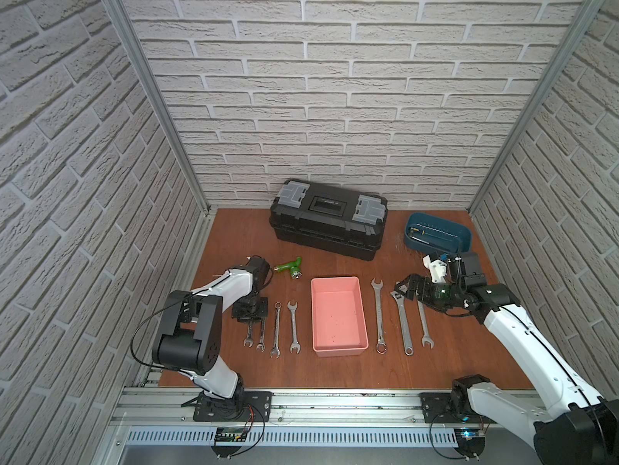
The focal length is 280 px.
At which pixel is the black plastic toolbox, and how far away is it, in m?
(305, 214), 0.972 m
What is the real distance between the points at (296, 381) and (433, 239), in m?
0.735
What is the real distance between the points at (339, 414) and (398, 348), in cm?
25.3
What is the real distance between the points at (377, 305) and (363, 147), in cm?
57.1
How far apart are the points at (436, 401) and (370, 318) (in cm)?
28.0
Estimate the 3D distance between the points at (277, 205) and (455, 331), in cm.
72.1
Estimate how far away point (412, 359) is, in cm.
83.9
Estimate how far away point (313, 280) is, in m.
0.913
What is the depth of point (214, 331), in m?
0.481
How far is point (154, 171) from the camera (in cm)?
90.6
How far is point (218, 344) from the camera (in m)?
0.505
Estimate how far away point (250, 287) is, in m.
0.677
